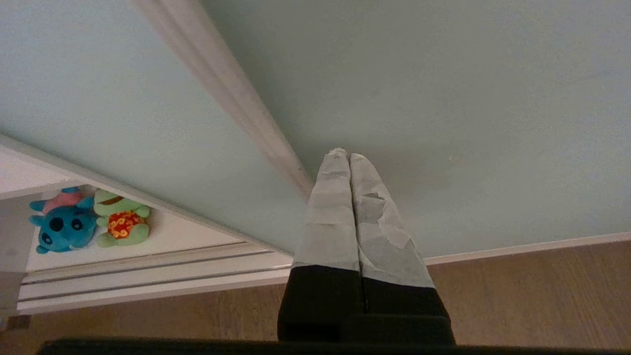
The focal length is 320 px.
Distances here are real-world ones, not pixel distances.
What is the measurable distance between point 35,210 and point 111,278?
0.277 metres

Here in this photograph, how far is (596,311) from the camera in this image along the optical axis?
70.6cm

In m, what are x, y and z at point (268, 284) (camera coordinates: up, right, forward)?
(-0.276, -0.127, 0.821)

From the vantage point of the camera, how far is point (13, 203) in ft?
2.790

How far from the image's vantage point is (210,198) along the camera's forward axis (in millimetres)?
292

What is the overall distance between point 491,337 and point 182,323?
2.473 feet

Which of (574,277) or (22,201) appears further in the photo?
(22,201)

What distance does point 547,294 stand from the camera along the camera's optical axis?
0.729 meters

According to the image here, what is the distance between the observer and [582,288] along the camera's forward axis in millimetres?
725

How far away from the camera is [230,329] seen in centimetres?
79.8

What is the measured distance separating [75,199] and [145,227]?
24.0cm

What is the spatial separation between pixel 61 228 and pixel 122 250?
0.160 metres

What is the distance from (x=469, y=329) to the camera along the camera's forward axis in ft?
2.373

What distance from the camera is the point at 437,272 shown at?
2.538ft

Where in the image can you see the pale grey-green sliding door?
[444,88]

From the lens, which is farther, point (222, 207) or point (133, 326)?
point (133, 326)

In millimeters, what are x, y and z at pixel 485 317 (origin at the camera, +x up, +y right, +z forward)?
(-323, 391, 727)

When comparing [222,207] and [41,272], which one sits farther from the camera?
[41,272]
